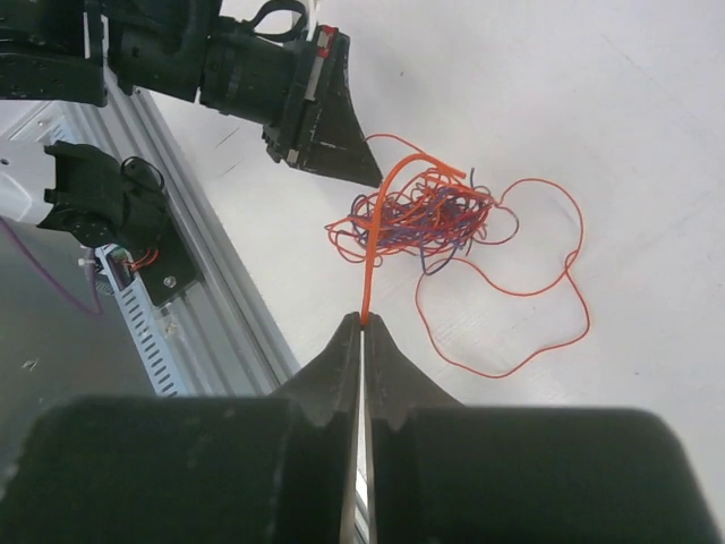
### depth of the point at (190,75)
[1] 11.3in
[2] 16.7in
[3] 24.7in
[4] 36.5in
1

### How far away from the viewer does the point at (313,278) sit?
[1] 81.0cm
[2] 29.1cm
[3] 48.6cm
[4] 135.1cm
3

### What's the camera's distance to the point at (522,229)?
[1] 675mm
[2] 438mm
2

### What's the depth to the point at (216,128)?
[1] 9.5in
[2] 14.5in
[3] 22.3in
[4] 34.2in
3

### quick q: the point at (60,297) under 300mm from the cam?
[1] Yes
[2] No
2

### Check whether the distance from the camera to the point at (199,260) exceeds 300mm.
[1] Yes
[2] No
1

